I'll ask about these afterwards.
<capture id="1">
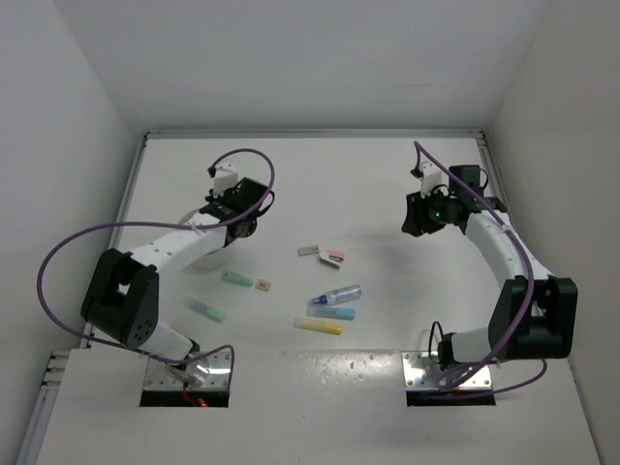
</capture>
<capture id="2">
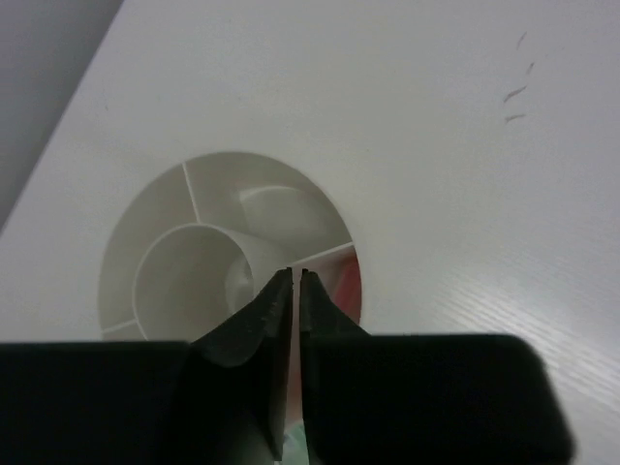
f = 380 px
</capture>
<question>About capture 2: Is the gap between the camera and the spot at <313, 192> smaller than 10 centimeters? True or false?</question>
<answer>false</answer>
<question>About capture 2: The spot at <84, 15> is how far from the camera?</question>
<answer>42.4 centimeters</answer>
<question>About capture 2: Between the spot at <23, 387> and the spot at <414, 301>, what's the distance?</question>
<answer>24.7 centimeters</answer>
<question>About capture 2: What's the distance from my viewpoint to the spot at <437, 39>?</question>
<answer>28.0 centimeters</answer>
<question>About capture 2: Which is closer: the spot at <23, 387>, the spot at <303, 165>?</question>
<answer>the spot at <23, 387></answer>
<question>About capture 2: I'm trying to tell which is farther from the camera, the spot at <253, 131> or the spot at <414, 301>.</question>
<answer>the spot at <253, 131></answer>
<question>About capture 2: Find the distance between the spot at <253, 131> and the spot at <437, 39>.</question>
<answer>15.6 centimeters</answer>
